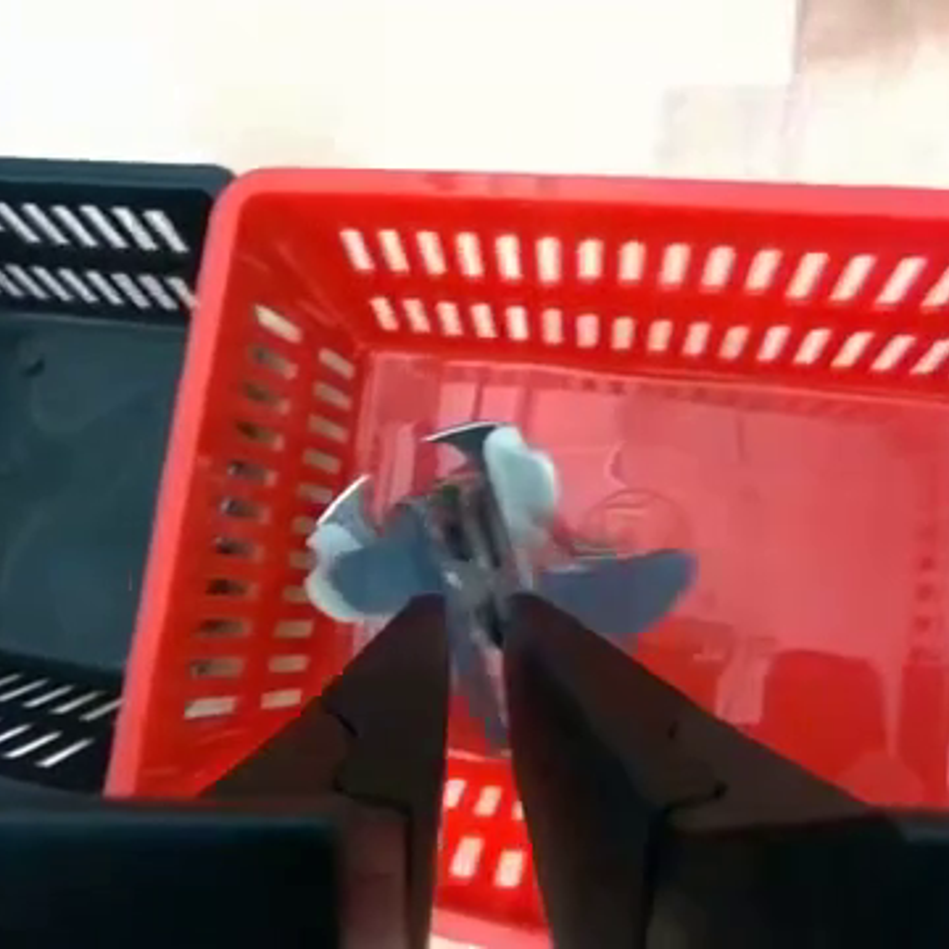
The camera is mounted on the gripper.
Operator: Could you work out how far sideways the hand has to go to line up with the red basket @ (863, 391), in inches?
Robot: 3.3 in to the right
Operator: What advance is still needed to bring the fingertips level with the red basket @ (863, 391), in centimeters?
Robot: 6.9 cm
